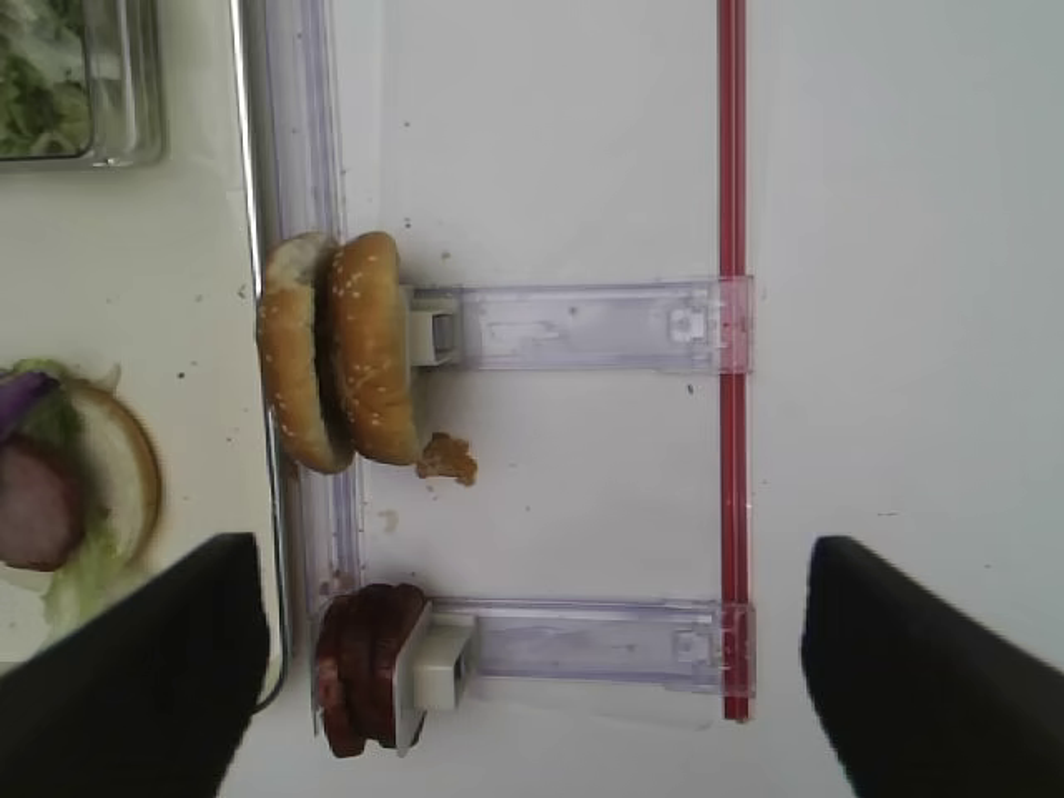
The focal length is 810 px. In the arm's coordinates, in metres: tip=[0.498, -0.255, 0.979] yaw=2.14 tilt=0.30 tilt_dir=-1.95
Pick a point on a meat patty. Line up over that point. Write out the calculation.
Meat patty: at (42, 502)
Where the gripper would land: (624, 386)
Gap right in the image ≈ -0.227 m
Gap up in the image ≈ -0.049 m
Image right, in the arm's axes = (cos(yaw), sin(yaw)) = (cos(2.14), sin(2.14)) = (-0.539, 0.842)
Image up, in the arm's axes = (-sin(yaw), cos(yaw)) = (-0.842, -0.539)
Move = gap right · image right + gap up · image up = -0.227 · (-0.539, 0.842) + (-0.049) · (-0.842, -0.539) = (0.164, -0.165) m
Goal = tip + move = (0.498, -0.255) + (0.164, -0.165) = (0.662, -0.420) m
Distance to move = √(0.164² + (-0.165)²) = 0.233 m
Lined up already (within 0.02 m)? 0.233 ≥ 0.02, so no
